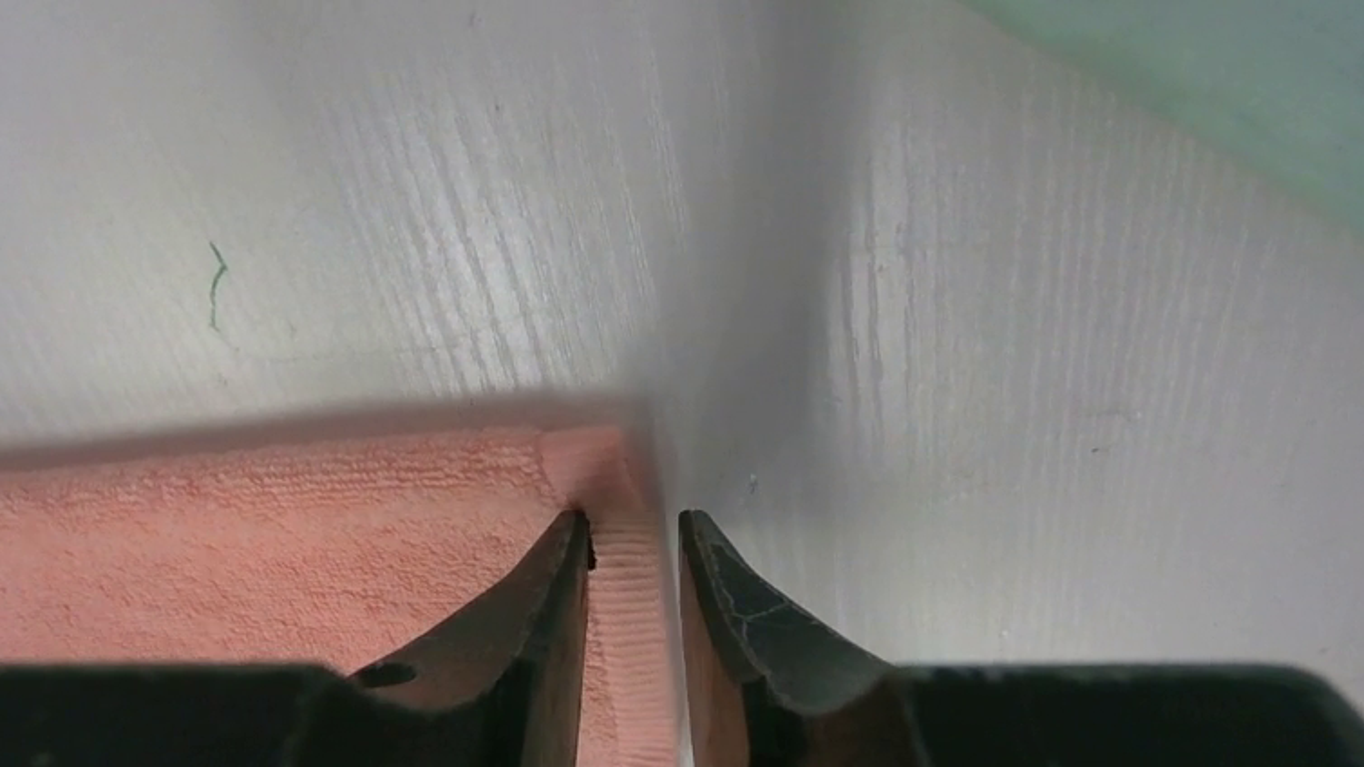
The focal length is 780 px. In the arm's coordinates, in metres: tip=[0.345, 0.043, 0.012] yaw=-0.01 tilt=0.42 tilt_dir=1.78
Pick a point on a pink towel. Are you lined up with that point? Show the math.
Pink towel: pixel (295, 552)
Spot straight below the gripper: (633, 514)
Error right in the picture ≈ -0.074 m
Error up in the picture ≈ -0.016 m
Picture right, in the arm's axes = (cos(yaw), sin(yaw)) = (cos(-0.01), sin(-0.01)) = (1.000, -0.010)
Picture up, in the arm's axes = (-sin(yaw), cos(yaw)) = (0.010, 1.000)
Move = error right × picture right + error up × picture up = -0.074 × (1.000, -0.010) + (-0.016) × (0.010, 1.000) = (-0.074, -0.015) m
Target = tip + move = (0.345, 0.043) + (-0.074, -0.015) = (0.271, 0.028) m
Length of the move = √((-0.074)² + (-0.015)²) = 0.076 m
Lined up (within 0.02 m)? 0.076 ≥ 0.02, so no
